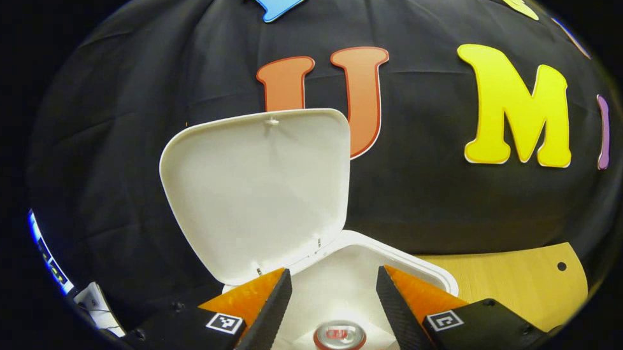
Need the camera-distance difference: pixel x=406, y=95 minus pixel x=385, y=247.
=> 4.6 inches
Determine the distance from pixel x=385, y=247 to pixel x=406, y=95.
=> 12.2 inches
Distance, pixel x=272, y=70 to pixel x=343, y=282?
=> 20.1 inches
